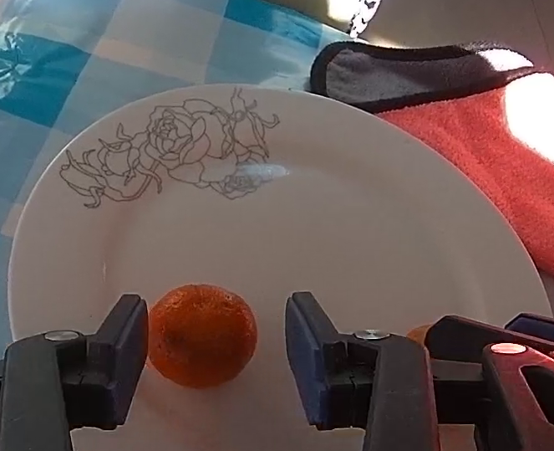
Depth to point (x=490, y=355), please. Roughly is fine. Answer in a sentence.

It's about 100 mm away.

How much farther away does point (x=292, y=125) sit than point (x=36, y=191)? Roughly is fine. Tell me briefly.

Around 66 mm deeper.

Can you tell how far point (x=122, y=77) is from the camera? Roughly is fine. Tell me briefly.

Estimated at 276 mm.

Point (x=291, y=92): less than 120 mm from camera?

Nope

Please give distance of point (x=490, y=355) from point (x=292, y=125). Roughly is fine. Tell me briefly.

Straight line: 185 mm.

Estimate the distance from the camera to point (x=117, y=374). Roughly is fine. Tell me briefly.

Estimated at 103 mm.

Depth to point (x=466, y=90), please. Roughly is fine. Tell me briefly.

Somewhere near 308 mm.

